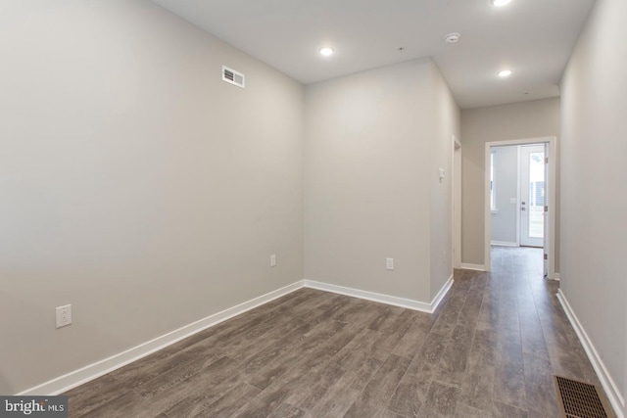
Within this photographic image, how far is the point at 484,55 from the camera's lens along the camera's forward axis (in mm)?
3262

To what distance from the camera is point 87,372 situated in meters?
2.04

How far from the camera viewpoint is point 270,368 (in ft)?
7.25

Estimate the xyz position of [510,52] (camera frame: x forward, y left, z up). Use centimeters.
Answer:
(320, -204, 162)

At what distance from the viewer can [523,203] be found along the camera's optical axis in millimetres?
7449

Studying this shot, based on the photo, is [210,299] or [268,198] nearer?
[210,299]

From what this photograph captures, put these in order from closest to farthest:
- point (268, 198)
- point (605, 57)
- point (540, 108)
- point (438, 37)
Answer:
point (605, 57)
point (438, 37)
point (268, 198)
point (540, 108)

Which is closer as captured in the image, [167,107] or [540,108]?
[167,107]

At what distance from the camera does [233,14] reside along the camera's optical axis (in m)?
2.56

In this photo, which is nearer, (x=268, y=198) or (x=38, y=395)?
(x=38, y=395)

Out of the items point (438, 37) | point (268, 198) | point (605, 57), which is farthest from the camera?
point (268, 198)

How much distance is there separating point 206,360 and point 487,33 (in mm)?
3656

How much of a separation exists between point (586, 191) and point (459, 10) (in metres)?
1.78

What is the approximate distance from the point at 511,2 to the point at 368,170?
1933mm

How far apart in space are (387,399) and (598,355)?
1569mm

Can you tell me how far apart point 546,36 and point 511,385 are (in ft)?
9.86

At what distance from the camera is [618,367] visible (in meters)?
1.77

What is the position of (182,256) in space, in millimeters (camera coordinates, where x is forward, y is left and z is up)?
(2650, 1117, -410)

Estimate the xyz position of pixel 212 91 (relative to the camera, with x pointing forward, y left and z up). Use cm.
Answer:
(288, 94, 109)

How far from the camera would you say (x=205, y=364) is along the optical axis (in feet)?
7.40

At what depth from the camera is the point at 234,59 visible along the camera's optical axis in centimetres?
312

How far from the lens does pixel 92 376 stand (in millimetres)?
2061

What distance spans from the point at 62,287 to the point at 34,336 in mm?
290
